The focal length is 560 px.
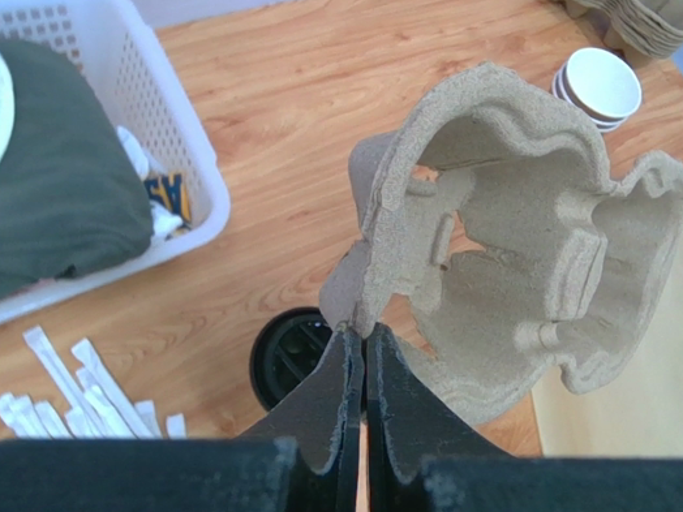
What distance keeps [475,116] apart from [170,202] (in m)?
0.376

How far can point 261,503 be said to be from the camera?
3.1 cm

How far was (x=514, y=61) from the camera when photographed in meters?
0.727

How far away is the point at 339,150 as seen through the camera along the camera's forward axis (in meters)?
0.609

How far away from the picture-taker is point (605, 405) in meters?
0.436

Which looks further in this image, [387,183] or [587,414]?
[587,414]

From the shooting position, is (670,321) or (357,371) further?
(670,321)

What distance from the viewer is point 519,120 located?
14.5cm

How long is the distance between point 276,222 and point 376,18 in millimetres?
314

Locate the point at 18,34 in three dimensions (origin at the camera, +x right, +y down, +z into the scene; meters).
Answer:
(-0.272, -0.187, 0.492)

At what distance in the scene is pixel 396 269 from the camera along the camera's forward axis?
13.4 centimetres

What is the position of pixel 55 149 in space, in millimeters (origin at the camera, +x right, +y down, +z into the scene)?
(-202, -76, 409)

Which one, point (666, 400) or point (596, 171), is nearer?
point (596, 171)

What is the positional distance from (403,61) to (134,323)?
0.432m

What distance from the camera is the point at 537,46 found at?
0.750 m

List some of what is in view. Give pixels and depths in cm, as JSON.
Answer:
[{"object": "white basket", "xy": [147, 72], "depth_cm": 47.8}, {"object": "pulp cup tray", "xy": [516, 244], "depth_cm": 19.0}]

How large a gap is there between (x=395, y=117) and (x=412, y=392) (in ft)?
1.901

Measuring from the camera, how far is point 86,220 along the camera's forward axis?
14.85 inches
